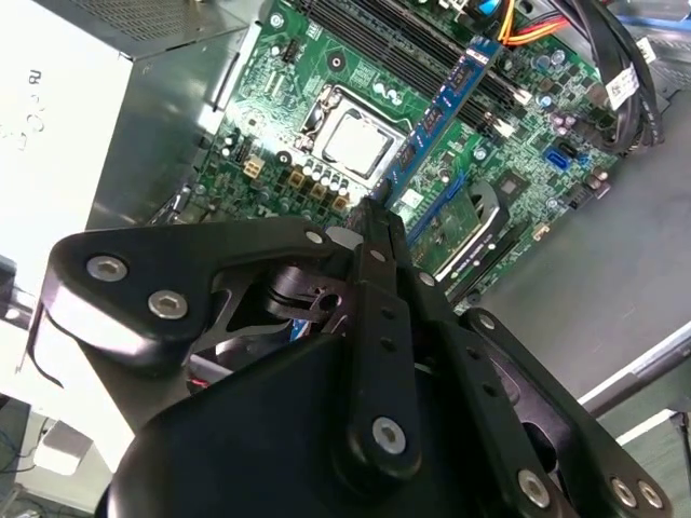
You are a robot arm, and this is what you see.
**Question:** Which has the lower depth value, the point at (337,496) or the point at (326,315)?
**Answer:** the point at (337,496)

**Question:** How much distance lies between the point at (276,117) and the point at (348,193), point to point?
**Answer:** about 0.073 m

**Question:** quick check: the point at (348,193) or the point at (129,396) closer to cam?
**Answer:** the point at (129,396)

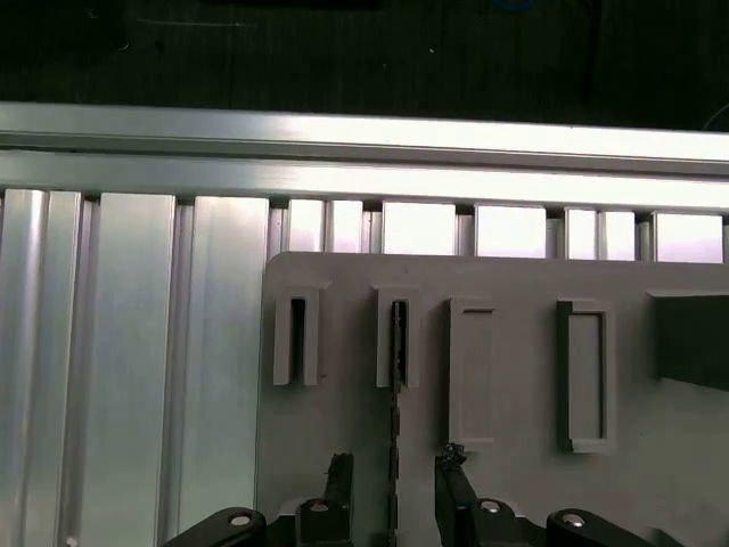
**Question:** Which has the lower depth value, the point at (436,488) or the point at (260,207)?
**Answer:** the point at (436,488)

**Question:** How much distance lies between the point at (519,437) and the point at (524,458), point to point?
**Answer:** about 0.009 m

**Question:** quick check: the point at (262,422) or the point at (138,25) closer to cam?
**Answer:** the point at (262,422)

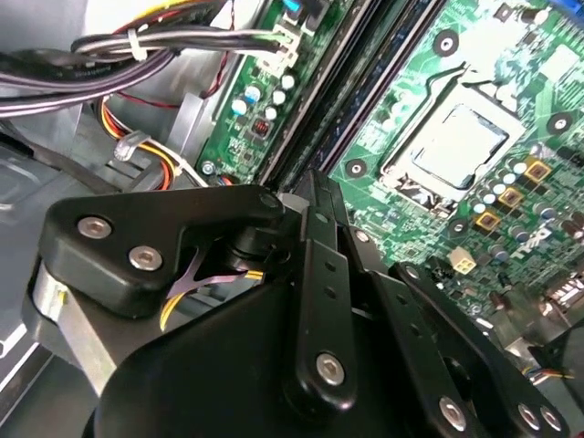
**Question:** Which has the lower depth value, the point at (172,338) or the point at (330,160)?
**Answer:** the point at (172,338)

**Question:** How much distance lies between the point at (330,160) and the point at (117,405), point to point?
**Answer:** about 0.165 m

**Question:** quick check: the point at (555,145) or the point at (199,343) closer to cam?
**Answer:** the point at (199,343)

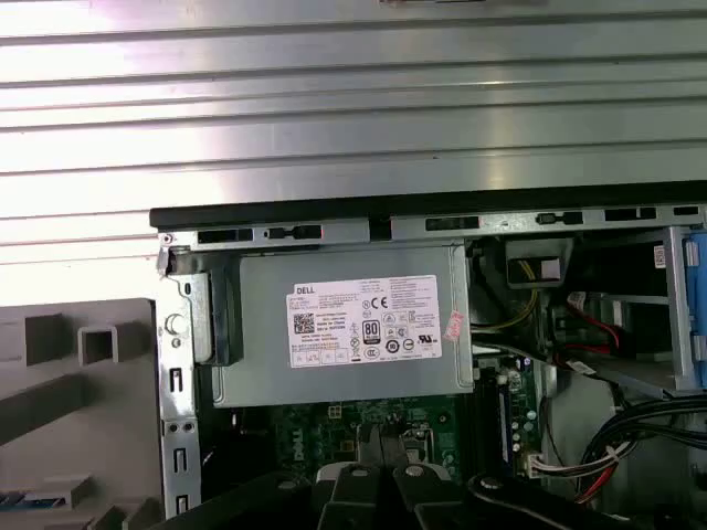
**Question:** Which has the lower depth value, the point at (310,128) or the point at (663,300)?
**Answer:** the point at (663,300)

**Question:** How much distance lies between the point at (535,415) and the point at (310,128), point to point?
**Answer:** about 0.310 m

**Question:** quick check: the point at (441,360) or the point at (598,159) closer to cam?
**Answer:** the point at (441,360)

